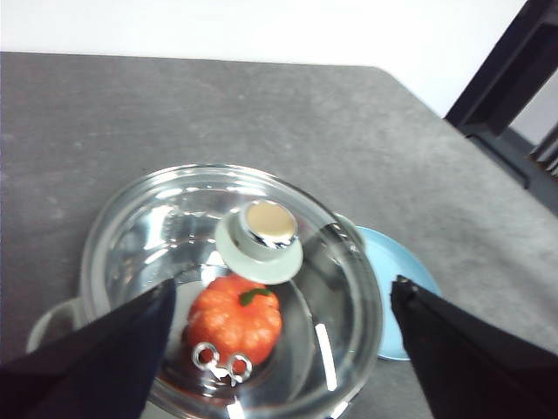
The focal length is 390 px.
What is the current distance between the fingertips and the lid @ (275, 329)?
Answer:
21.0 cm
